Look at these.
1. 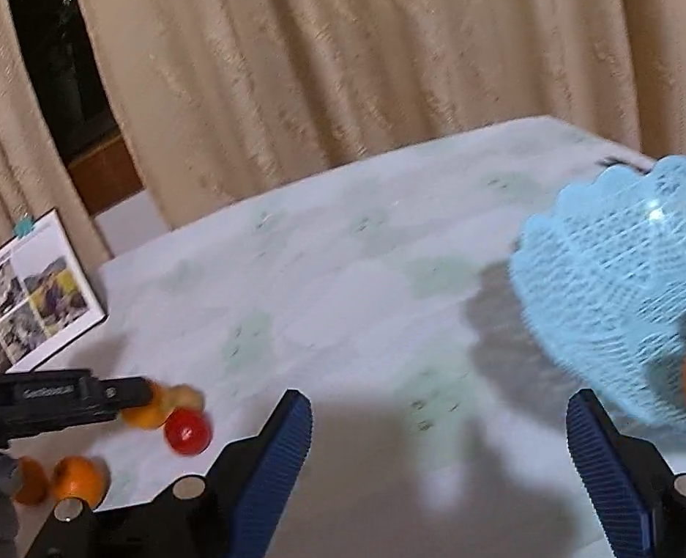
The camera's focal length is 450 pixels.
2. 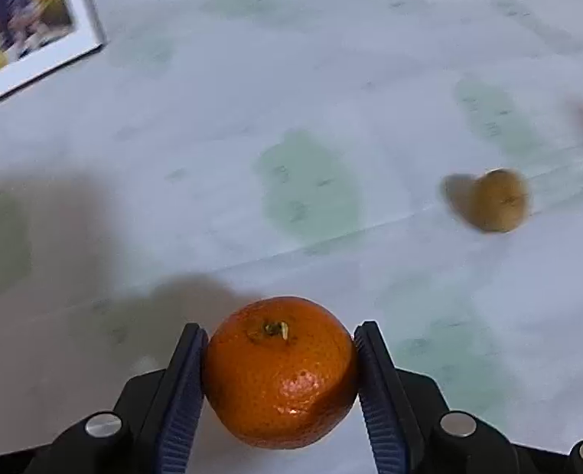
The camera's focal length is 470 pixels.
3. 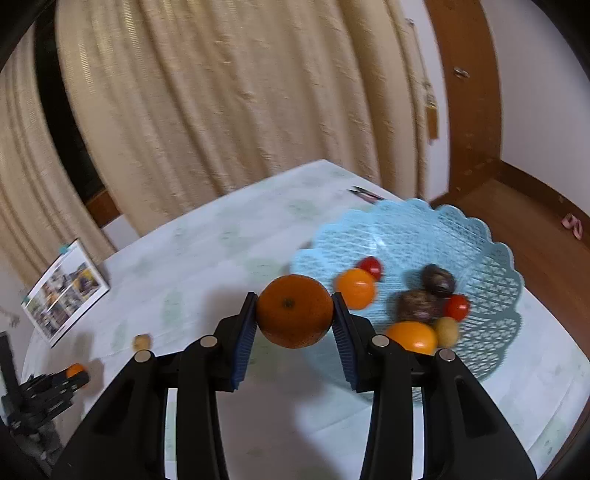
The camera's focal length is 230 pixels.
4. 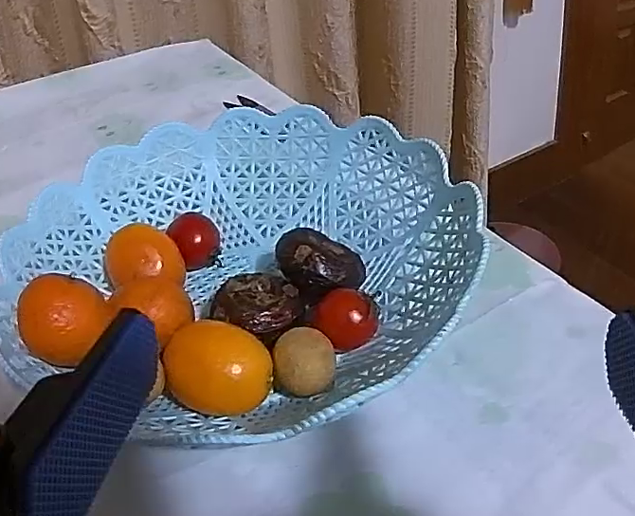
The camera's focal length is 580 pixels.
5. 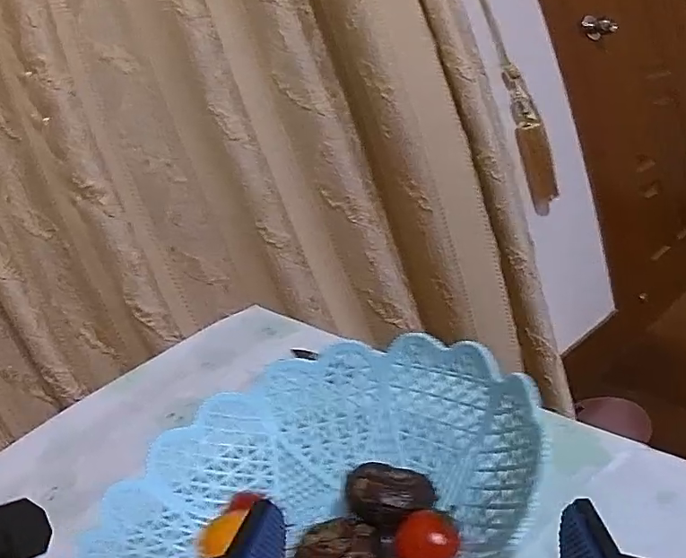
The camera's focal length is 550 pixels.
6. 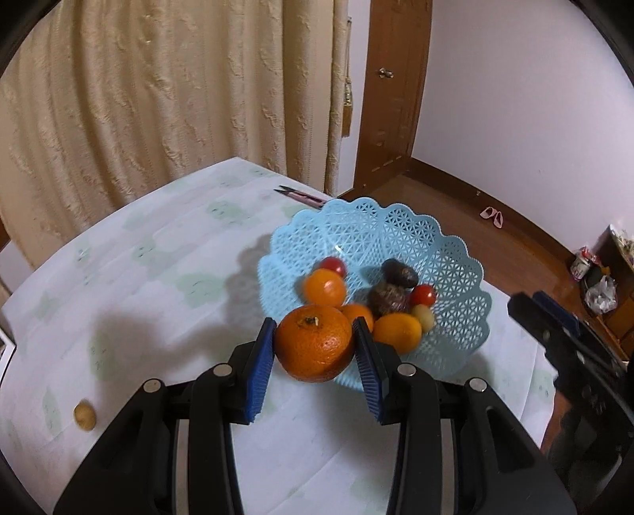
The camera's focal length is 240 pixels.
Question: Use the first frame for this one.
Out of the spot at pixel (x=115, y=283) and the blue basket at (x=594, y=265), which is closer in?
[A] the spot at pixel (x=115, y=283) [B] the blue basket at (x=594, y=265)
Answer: [B] the blue basket at (x=594, y=265)

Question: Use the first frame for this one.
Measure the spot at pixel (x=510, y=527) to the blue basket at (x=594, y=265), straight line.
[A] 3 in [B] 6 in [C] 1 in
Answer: [B] 6 in

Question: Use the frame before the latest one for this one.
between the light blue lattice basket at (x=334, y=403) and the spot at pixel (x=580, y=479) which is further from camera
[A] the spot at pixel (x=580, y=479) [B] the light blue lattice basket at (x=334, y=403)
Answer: [B] the light blue lattice basket at (x=334, y=403)

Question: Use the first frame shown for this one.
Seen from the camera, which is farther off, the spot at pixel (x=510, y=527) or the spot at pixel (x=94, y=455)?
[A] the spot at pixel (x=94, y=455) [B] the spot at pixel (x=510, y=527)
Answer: [A] the spot at pixel (x=94, y=455)

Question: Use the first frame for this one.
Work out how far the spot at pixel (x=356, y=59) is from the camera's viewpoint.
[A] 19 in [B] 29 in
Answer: [B] 29 in

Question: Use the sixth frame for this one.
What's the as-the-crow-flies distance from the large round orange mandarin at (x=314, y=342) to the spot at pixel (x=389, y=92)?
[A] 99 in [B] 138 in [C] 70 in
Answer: [C] 70 in

